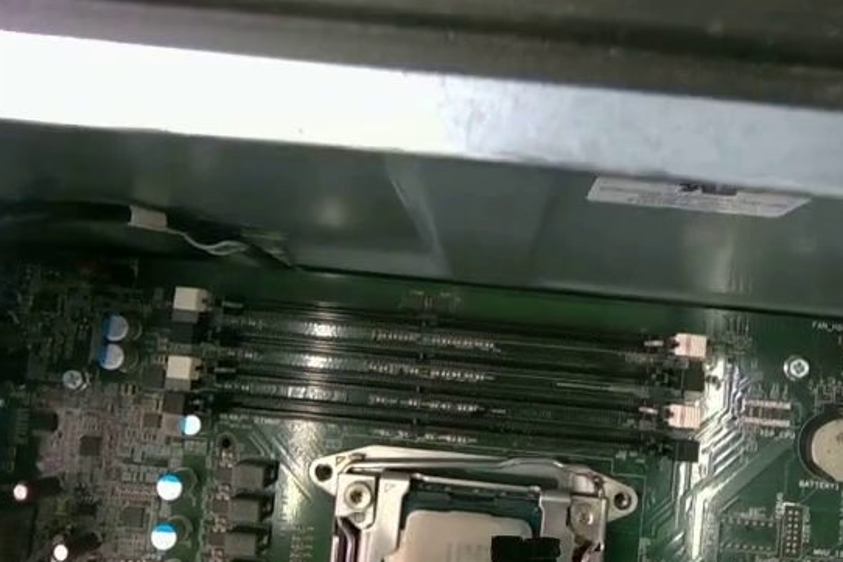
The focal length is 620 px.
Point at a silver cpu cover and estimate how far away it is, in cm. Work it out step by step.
Position in the image: (411, 537)
Opposite edges: (332, 535), (605, 531)
Apparent size = √((605 − 332)² + (535 − 531)²) = 273 px
True size ≈ 8.3 cm
Depth = focal length × true size ÷ apparent size = 620 × 8.3 ÷ 273 = 18.8 cm
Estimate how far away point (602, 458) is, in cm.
19.4
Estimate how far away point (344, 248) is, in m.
0.168
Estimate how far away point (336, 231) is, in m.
0.150
